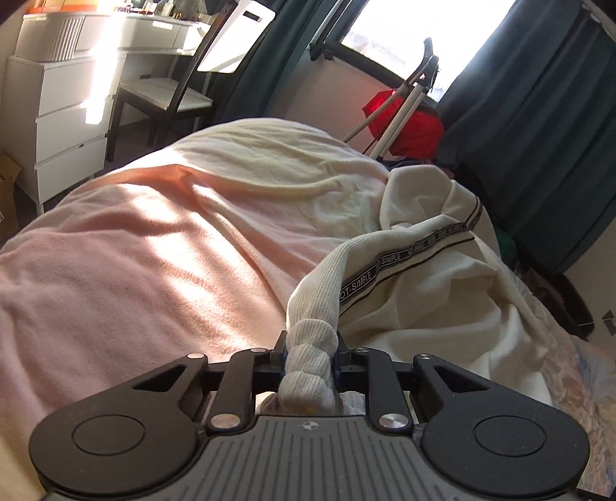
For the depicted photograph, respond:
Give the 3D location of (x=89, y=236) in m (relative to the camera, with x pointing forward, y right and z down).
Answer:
(0.173, -0.172, -0.025)

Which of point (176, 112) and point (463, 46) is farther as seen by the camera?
point (463, 46)

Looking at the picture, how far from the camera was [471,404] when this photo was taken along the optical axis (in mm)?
61

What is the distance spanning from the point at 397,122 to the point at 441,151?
1.808 feet

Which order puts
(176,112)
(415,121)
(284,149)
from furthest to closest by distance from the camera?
(415,121) > (176,112) > (284,149)

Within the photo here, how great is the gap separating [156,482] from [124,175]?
0.290 metres

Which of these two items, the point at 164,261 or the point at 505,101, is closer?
the point at 164,261

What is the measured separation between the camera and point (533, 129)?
3.850 ft

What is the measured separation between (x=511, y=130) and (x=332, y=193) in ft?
5.211

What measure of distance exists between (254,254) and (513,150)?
69.87 inches

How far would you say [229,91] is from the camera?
1.405m

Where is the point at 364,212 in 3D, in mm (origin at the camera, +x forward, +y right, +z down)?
(418, 79, -83)

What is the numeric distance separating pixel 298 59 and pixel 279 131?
1.249m

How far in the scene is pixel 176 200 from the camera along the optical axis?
0.812ft

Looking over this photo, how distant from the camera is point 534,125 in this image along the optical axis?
3.811ft

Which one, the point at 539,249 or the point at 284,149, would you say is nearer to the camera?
the point at 284,149

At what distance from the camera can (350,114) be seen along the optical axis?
1495 mm

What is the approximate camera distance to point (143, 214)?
0.214 m

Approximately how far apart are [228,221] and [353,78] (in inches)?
61.87

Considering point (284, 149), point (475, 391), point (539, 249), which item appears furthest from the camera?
point (539, 249)

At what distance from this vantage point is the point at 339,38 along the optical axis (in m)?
1.322

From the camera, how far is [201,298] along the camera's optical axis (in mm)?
192

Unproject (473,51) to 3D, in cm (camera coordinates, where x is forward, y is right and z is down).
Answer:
(112.4, 95.4, -128.0)
